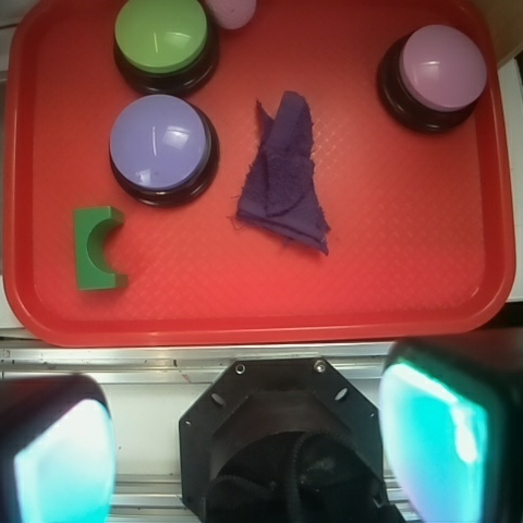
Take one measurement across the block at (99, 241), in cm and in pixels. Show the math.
True size ≈ 5.8 cm
Endpoints: (97, 208), (102, 289)
Size in the image = √((102 - 97)² + (289 - 208)²) = 81 px
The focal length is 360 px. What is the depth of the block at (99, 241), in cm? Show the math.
Depth = focal length × true size / size in the image = 360 × 5.8 / 81 = 25.8 cm
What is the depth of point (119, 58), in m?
0.272
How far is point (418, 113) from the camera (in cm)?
27.8
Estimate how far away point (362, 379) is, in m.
0.280
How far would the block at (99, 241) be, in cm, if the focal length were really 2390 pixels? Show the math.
Depth = focal length × true size / size in the image = 2390 × 5.8 / 81 = 171.1 cm
